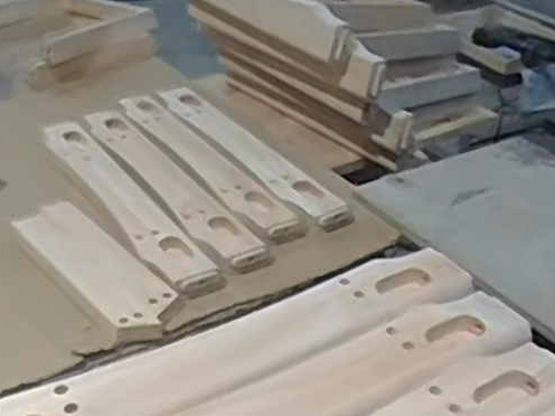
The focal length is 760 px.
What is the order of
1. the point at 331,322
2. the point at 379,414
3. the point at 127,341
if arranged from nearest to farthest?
the point at 379,414
the point at 331,322
the point at 127,341

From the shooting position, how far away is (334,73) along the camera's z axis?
118.3 centimetres

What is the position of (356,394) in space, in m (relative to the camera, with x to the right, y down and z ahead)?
(0.062, 0.146, 0.599)

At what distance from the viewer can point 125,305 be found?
85.7cm

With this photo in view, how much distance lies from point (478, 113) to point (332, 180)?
53.5 centimetres

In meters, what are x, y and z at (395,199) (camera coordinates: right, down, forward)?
(0.129, -0.009, 0.834)

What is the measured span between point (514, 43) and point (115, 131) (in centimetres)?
143.0

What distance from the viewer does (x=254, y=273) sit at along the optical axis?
968 millimetres

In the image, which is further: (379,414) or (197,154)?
(197,154)

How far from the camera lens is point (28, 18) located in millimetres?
1826

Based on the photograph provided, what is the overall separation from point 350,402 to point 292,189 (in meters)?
0.53

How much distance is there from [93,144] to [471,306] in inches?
29.32

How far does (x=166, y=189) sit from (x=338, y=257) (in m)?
0.28

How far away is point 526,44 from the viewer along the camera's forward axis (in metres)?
2.24

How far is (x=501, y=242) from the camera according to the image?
0.79 meters

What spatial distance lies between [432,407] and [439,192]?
1.132ft

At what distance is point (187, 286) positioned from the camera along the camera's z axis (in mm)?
897

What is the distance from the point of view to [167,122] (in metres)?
1.30

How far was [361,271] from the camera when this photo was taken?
28.58 inches

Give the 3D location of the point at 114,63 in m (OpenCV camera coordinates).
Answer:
(-0.373, -0.332, 1.749)

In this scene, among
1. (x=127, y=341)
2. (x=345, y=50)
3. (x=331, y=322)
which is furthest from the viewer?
(x=345, y=50)

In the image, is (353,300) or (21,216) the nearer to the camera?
(353,300)

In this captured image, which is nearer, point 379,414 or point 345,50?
point 379,414
